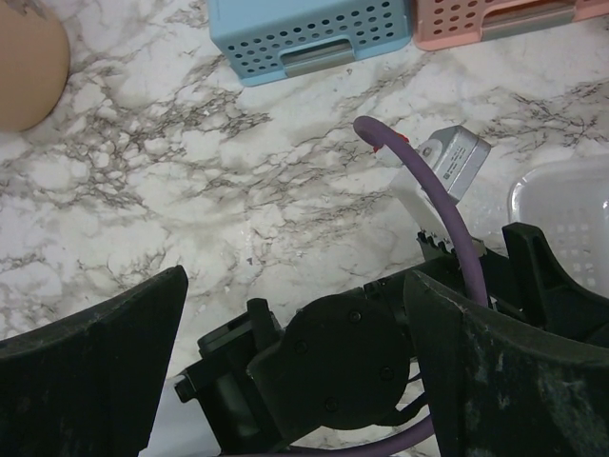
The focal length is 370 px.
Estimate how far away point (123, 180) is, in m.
0.505
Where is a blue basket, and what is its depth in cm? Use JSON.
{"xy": [273, 40], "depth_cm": 38.6}
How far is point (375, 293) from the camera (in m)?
0.240
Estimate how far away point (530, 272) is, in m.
0.193
